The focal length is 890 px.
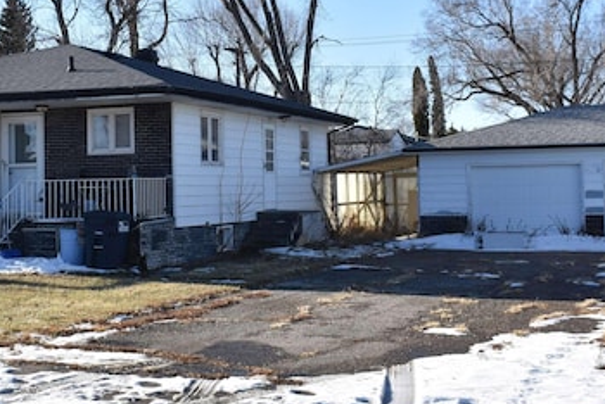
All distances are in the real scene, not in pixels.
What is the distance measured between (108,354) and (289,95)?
30069mm

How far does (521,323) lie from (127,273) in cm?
772

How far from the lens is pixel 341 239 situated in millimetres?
23482

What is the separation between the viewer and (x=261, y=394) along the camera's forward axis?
659 cm

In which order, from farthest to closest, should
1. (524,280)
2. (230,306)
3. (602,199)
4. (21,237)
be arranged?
(602,199), (21,237), (524,280), (230,306)

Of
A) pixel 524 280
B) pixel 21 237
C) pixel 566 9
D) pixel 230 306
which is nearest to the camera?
pixel 230 306

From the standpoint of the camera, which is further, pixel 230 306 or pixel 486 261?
pixel 486 261

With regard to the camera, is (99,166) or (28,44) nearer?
(99,166)

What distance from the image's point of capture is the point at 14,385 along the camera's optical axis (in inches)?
266

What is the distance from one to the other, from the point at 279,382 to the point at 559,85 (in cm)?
4041

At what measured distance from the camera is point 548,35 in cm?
4468

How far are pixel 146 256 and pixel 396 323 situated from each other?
7256 millimetres

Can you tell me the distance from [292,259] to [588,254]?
598 cm

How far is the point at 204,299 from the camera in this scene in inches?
474

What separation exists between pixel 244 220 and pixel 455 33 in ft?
92.0

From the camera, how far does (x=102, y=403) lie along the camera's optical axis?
624cm

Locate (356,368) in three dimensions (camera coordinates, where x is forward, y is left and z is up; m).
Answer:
(7.54, -0.44, -1.38)

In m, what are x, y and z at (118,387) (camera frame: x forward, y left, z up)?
(6.77, 1.39, -1.40)

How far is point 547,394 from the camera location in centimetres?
650

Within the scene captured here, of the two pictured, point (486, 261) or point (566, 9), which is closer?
point (486, 261)

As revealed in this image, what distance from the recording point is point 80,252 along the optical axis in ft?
51.3

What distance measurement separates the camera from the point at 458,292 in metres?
12.6

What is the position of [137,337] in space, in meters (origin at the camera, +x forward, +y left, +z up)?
(9.05, 1.67, -1.37)
